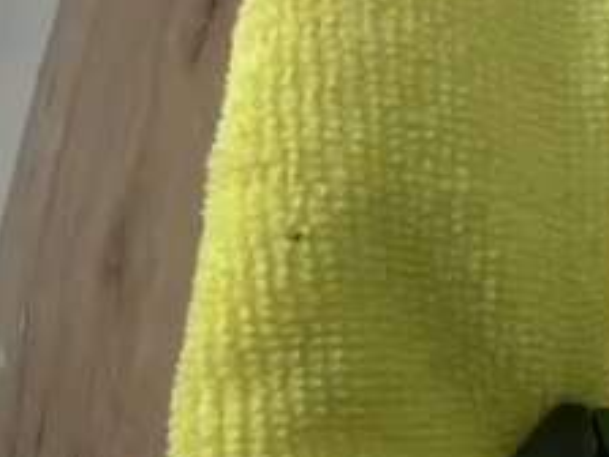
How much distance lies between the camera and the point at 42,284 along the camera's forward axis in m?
0.14

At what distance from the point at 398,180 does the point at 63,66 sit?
0.07 metres

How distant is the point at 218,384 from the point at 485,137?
0.131 feet

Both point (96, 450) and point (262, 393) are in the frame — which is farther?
point (96, 450)

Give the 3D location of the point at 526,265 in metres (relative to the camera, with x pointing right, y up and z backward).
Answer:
(0.025, -0.004, -0.099)

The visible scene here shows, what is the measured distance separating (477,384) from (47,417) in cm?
6.3

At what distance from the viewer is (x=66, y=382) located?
130mm

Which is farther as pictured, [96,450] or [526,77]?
[96,450]

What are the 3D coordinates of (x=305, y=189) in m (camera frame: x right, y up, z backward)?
(0.001, 0.004, -0.095)

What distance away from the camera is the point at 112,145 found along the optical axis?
0.14m

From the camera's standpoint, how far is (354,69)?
0.322ft

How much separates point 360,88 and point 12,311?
6.5 centimetres

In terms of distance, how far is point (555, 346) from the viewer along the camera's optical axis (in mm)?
98

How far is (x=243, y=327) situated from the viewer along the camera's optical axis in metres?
0.09

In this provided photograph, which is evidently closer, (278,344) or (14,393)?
(278,344)

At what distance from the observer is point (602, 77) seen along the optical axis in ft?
0.35

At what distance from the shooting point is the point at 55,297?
135mm

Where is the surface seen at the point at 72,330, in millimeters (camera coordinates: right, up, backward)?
(-31, -14, -133)

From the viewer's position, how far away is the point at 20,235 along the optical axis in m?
0.14
